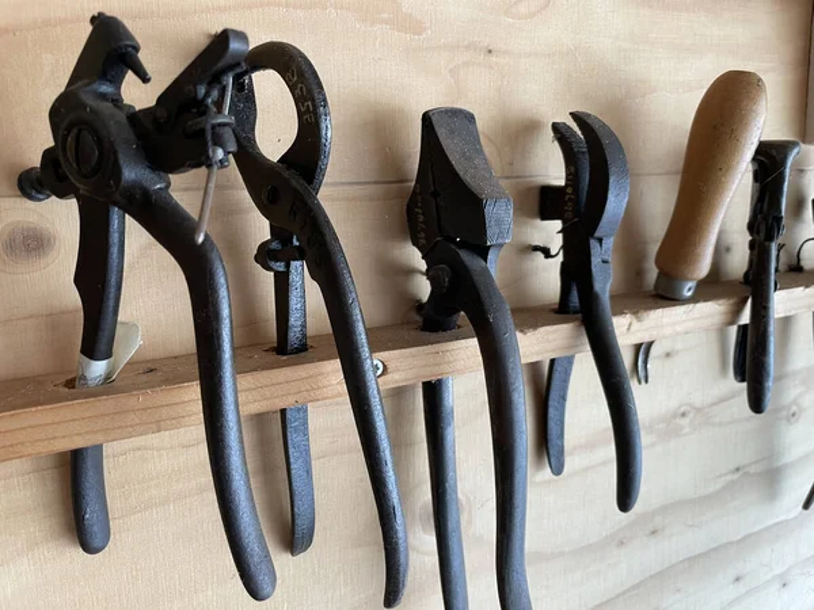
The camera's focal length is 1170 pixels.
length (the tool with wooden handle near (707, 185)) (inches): 6.1
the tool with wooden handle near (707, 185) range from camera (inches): 21.9
